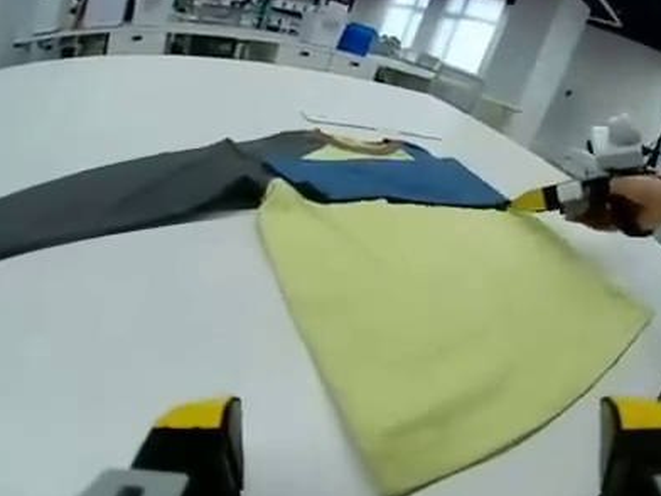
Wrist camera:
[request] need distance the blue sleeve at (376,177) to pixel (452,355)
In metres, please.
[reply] 0.24 m.
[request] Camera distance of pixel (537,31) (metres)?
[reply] 3.44 m.
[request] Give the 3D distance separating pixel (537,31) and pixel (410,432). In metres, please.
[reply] 5.09 m.
